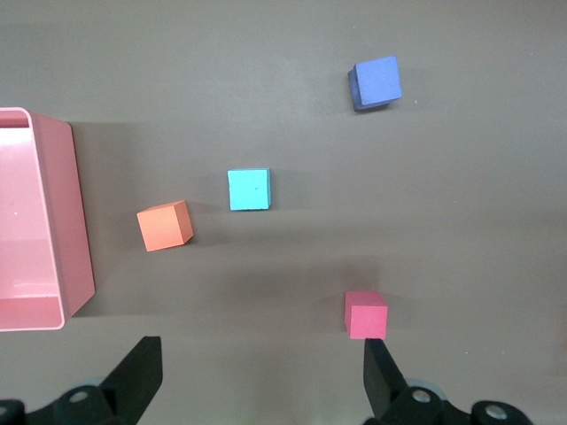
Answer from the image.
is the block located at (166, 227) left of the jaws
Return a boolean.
True

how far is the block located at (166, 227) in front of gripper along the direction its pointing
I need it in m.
0.36

